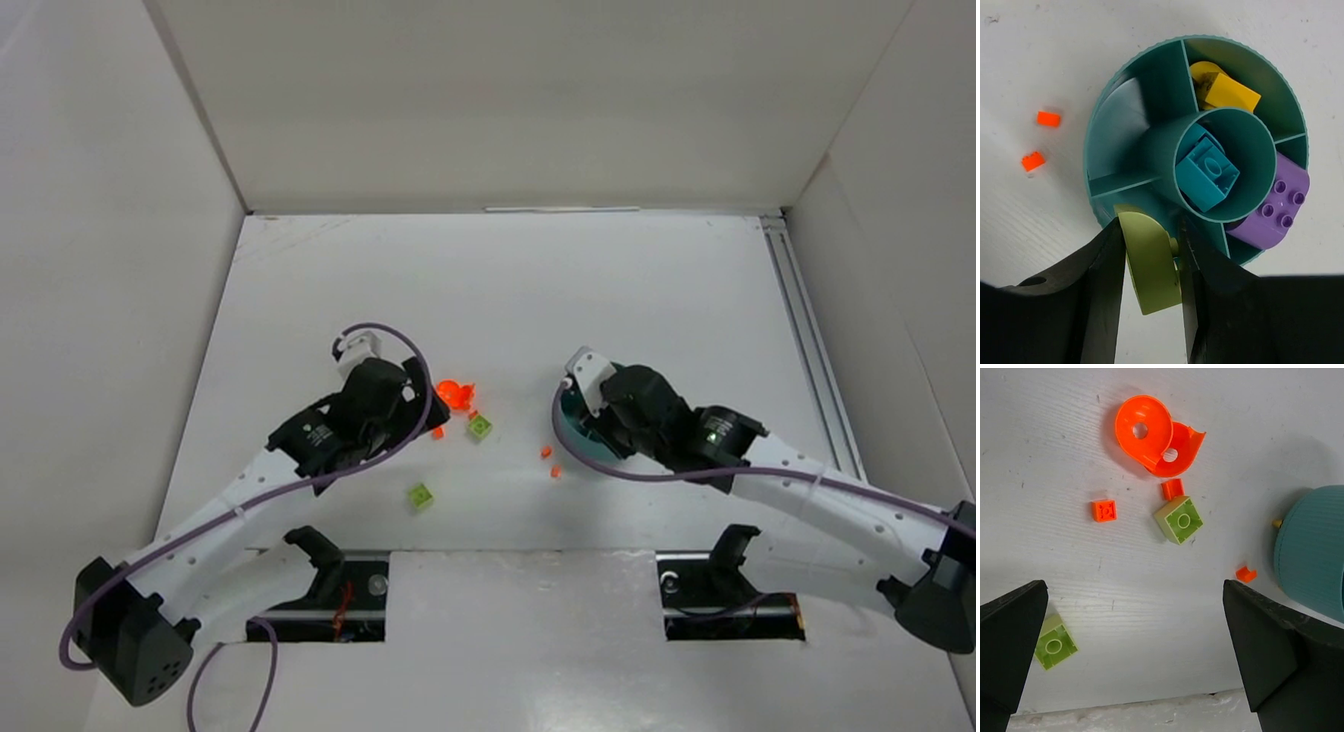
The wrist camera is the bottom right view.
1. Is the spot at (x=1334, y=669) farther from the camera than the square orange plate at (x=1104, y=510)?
no
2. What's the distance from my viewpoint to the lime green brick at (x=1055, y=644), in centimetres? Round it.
Somewhere near 23 cm.
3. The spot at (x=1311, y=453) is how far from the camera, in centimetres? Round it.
36 cm, roughly.
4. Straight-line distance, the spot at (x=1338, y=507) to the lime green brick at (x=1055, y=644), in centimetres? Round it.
29 cm or so.
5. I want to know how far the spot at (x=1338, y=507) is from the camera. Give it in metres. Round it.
Its depth is about 0.29 m.
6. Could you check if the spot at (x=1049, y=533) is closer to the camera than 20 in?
yes
